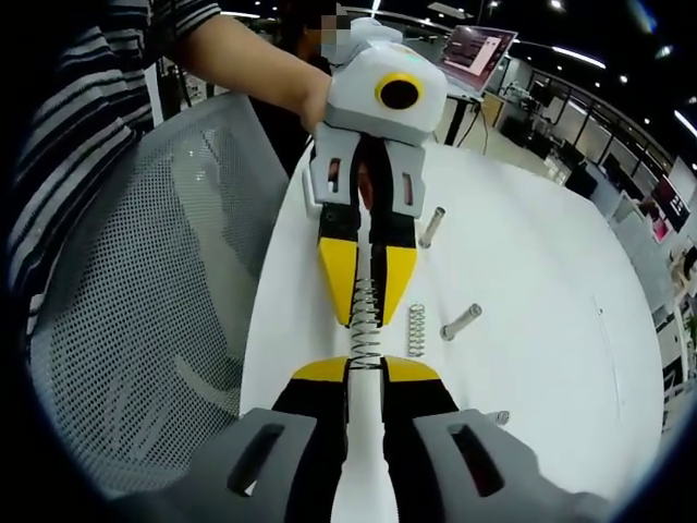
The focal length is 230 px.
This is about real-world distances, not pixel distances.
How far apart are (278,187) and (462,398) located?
358mm

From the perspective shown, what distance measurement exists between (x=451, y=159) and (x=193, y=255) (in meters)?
0.528

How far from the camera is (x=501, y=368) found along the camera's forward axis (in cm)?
19.0

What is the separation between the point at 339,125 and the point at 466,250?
236 mm

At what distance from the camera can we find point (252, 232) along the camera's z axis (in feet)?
0.884

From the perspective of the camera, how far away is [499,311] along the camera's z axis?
0.236 meters

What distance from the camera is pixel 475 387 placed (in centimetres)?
17.8

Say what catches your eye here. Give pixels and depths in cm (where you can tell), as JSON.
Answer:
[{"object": "pin", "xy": [463, 323], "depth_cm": 18.0}, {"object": "grey mesh chair", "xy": [143, 274]}, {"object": "spring", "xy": [365, 320], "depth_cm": 12.8}]

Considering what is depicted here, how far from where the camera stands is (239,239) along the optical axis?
24.7 centimetres

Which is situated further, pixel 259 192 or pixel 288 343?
pixel 259 192

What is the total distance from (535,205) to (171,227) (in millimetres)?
662

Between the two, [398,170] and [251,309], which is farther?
[251,309]

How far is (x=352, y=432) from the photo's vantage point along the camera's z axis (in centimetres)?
14.8

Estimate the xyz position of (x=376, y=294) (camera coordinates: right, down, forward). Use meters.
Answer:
(0.011, 0.021, 0.133)

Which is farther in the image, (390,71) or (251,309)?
(251,309)

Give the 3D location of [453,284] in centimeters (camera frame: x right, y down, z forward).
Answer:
(11.3, 3.1, 25.2)

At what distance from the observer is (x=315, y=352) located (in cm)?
18.9

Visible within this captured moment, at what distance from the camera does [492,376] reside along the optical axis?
18.5cm
